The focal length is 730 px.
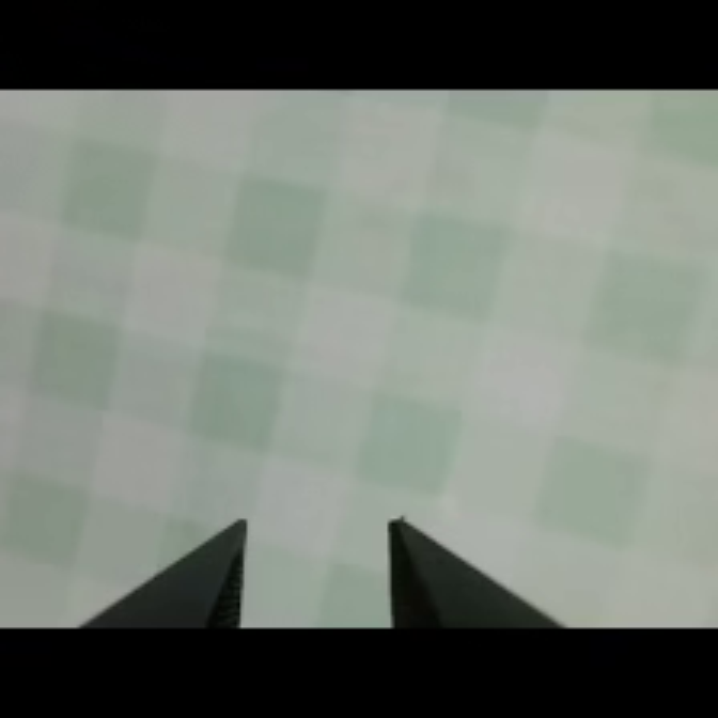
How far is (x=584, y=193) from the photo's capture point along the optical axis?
0.302 m

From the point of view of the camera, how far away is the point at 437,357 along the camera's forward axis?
0.316 m

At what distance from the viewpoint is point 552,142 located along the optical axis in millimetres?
301

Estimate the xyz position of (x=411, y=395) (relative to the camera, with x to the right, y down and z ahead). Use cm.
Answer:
(4.3, -0.2, 31.9)

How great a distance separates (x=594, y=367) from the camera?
307 mm

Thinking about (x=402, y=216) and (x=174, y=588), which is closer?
(x=174, y=588)

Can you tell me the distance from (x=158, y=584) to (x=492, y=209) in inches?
8.77

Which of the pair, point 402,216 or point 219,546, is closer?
point 219,546

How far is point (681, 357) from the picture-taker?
302 millimetres

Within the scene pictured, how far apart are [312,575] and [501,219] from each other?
175 mm

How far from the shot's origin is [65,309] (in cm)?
34.0

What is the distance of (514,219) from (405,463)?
4.44 inches

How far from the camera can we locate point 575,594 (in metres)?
0.315

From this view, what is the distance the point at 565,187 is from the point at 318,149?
0.104 m

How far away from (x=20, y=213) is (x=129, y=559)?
0.168 metres

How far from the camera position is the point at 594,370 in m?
0.307

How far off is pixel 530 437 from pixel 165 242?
0.182 m

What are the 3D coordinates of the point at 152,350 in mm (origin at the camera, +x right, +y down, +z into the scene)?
(-73, -23, 335)

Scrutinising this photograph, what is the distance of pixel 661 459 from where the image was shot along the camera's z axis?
0.306 meters

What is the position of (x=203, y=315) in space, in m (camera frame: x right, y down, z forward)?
(-0.049, -0.038, 0.330)

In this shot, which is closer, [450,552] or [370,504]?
[450,552]
